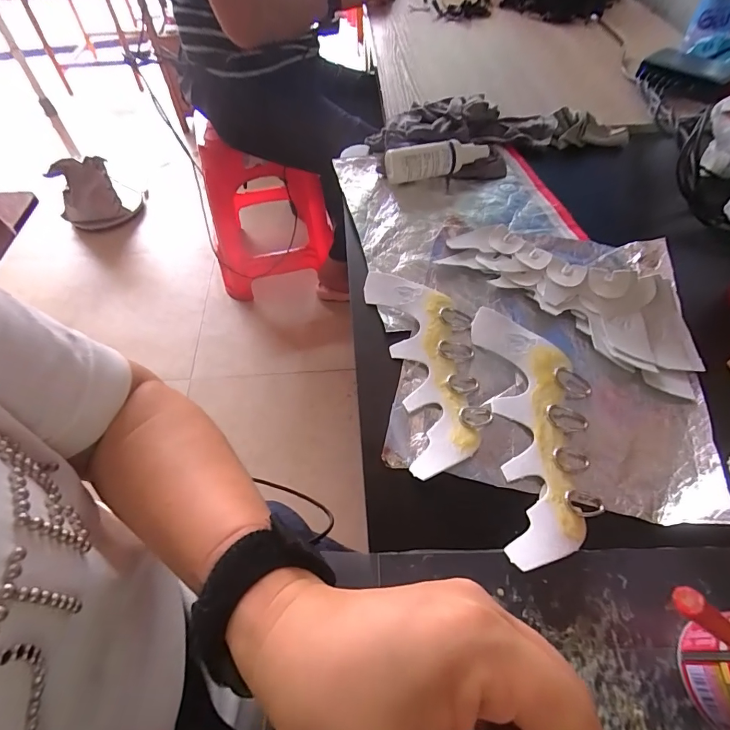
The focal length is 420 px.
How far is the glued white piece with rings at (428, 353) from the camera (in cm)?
36.4
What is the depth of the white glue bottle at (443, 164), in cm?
52.4
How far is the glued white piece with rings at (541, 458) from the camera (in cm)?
32.7
